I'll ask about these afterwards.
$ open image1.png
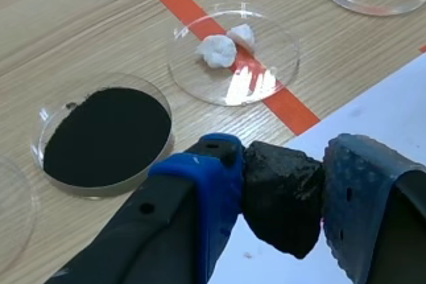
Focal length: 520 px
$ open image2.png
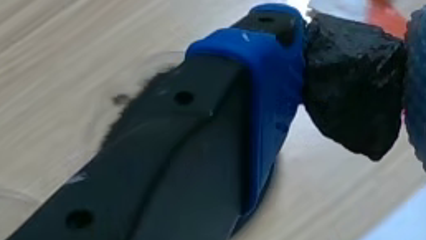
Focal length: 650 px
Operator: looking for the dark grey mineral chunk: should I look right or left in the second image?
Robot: Right.
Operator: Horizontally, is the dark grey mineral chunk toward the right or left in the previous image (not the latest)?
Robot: Right.
